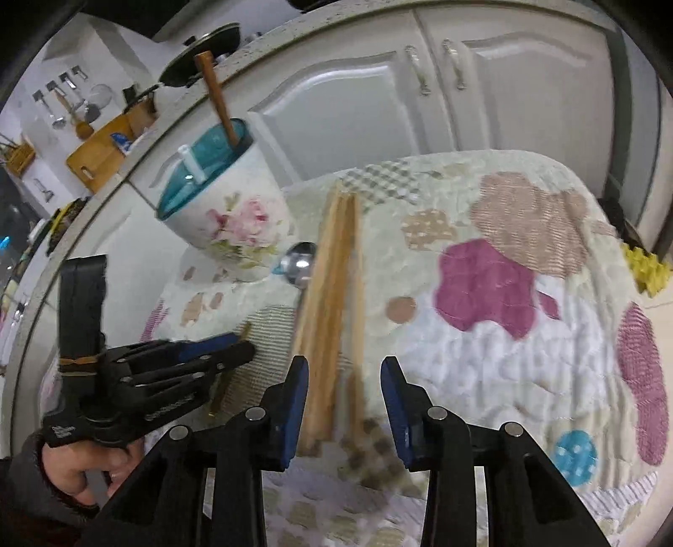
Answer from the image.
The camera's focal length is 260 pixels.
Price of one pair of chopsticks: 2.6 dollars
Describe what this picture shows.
In a kitchen, a black gripper reaches toward wooden sticks and a metal spoon on a patterned quilted cloth beside a floral container, while a hand holds another black gripper device on the left.
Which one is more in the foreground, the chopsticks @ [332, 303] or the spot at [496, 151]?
The chopsticks @ [332, 303].
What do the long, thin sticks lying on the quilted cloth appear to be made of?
They appear to be made of wood or bamboo.
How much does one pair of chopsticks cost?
One pair of chopsticks costs 2.6 dollars.
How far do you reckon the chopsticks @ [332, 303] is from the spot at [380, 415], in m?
Approximately 0.086 m.
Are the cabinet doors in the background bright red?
No, the cabinet doors are white or pale grey.
